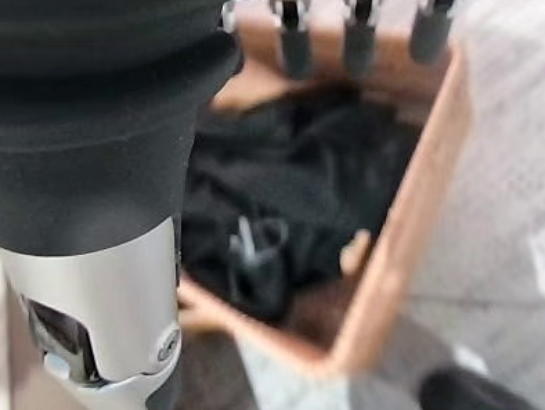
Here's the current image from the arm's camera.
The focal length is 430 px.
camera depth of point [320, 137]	41.7 cm.
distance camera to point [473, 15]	59.8 cm.
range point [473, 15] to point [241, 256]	48.9 cm.
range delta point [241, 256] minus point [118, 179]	33.9 cm.
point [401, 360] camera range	50.2 cm.
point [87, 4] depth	4.6 cm.
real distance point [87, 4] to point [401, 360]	52.5 cm.
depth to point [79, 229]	7.2 cm.
